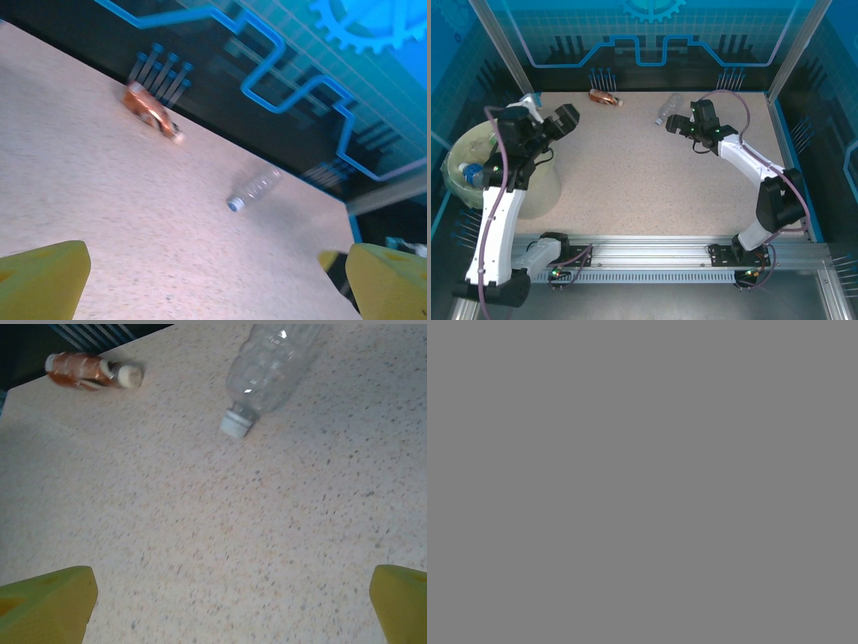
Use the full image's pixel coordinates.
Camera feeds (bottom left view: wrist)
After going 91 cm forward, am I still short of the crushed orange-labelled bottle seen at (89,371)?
nope

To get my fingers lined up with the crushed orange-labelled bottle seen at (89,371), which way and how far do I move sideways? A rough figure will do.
21 cm left

